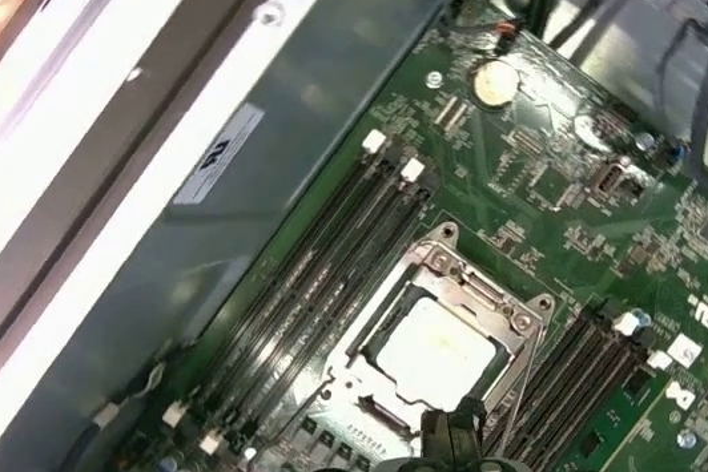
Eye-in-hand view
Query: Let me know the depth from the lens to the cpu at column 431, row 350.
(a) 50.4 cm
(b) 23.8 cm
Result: b
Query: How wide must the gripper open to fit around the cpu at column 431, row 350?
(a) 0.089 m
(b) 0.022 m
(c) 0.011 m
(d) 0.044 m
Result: d
